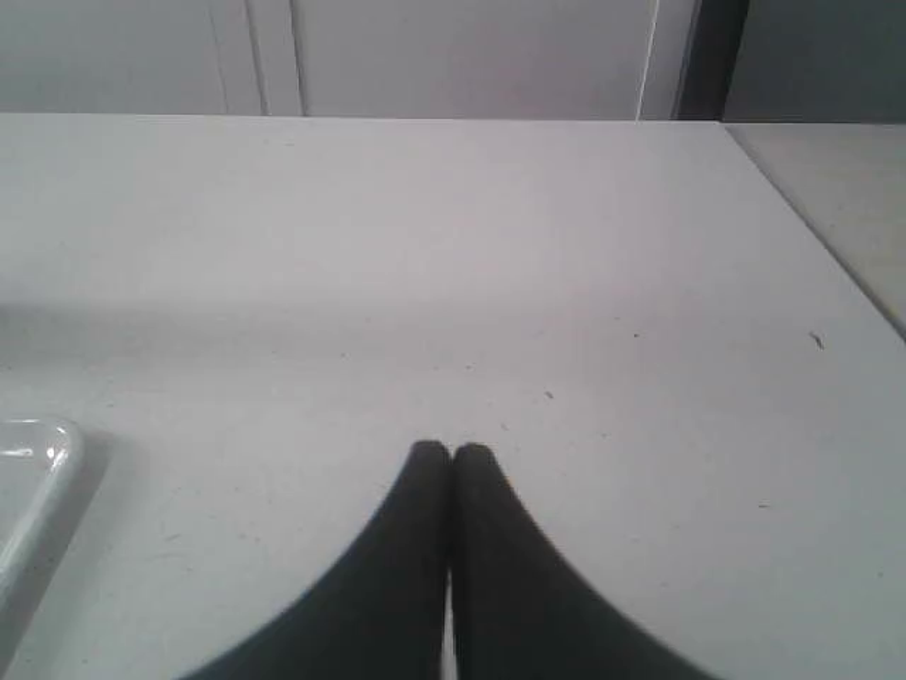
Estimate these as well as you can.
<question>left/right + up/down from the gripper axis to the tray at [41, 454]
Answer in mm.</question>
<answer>left by 188 millimetres / down by 106 millimetres</answer>
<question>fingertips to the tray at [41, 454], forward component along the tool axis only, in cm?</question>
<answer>19 centimetres</answer>
